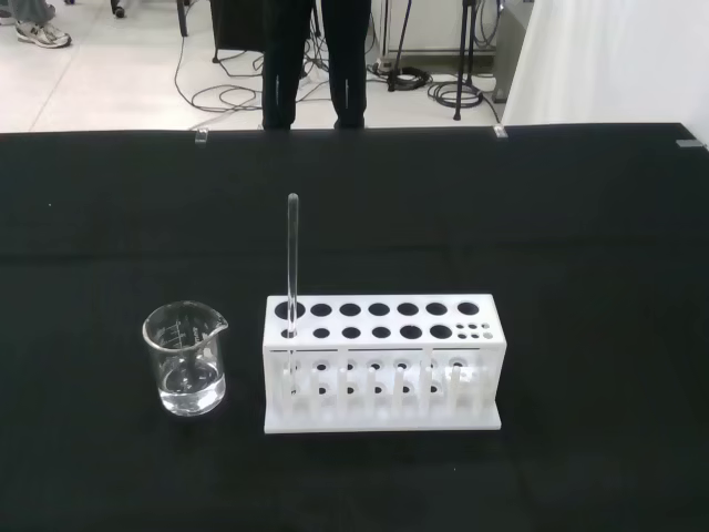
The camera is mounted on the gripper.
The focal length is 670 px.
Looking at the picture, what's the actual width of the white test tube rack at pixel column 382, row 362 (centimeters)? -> About 13 centimeters, judging by the image.
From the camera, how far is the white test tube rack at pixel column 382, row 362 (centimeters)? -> 65 centimeters or so.
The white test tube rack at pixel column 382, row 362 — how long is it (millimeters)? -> I'd put the white test tube rack at pixel column 382, row 362 at 227 millimeters.
